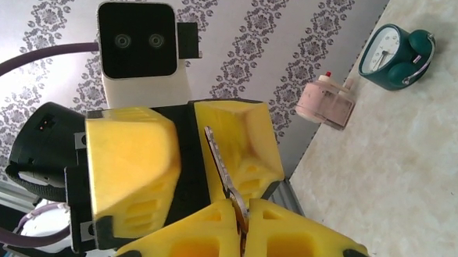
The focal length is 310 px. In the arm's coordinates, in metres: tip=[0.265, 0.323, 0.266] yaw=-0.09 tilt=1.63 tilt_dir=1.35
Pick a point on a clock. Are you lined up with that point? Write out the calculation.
Clock: pixel (396, 58)
Where the gripper would land if lowered straight down: (238, 217)
Offset right in the image ≈ 0.089 m
Offset up in the image ≈ 0.327 m
Image right, in the arm's axes = (cos(yaw), sin(yaw)) = (cos(-0.09), sin(-0.09)) = (0.996, -0.090)
Image up, in the arm's axes = (-sin(yaw), cos(yaw)) = (0.090, 0.996)
Move = offset right · image right + offset up · image up = 0.089 · (0.996, -0.090) + 0.327 · (0.090, 0.996) = (0.118, 0.318) m
New position = tip + move = (0.265, 0.323) + (0.118, 0.318) = (0.383, 0.641) m
Length of the move = √(0.118² + 0.318²) = 0.339 m
Lined up (within 0.02 m)? 0.339 ≥ 0.02, so no
